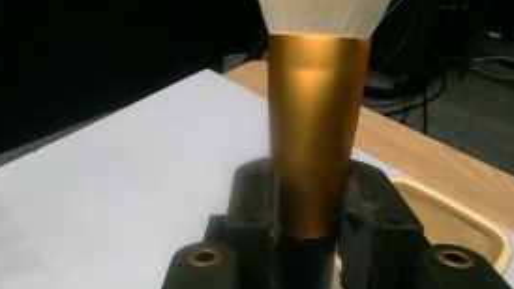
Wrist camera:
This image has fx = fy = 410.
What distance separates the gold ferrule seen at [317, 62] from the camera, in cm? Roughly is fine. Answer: Somewhere near 7cm.
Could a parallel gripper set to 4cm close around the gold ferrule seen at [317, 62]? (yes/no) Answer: yes
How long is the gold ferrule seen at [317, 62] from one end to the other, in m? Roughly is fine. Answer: Somewhere around 0.04m.
